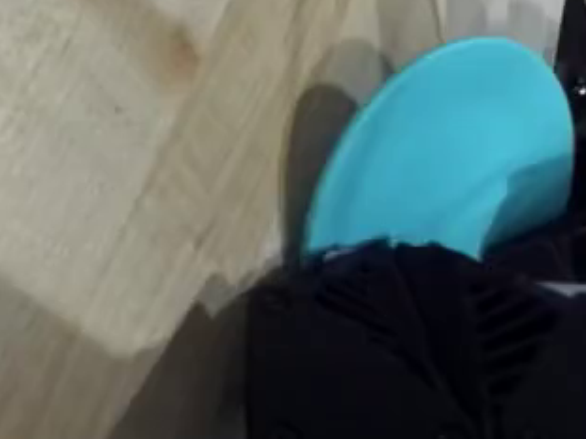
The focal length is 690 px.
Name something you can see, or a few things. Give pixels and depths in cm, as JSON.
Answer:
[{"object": "plate", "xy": [443, 146], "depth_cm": 20.8}]

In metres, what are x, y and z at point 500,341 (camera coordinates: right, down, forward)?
(0.046, 0.027, 0.159)

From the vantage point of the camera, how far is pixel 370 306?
16.8 centimetres

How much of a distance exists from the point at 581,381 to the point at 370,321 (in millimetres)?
45

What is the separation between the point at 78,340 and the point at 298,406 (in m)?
0.04

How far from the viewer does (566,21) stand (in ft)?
1.68

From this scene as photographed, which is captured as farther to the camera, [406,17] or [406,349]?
[406,17]

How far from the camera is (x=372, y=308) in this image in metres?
0.17

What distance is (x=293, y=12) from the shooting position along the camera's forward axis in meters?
0.19

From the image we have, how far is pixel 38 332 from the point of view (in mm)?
118

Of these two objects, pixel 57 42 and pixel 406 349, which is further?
pixel 406 349

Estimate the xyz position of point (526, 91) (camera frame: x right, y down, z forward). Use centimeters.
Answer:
(7.1, -3.9, 21.6)

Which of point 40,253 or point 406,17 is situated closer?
point 40,253

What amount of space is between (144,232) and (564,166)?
0.16 metres

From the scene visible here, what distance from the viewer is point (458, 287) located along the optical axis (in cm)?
17.4

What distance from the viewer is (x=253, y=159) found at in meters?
0.17

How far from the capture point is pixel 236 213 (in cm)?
16.9

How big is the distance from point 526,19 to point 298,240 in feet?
0.98
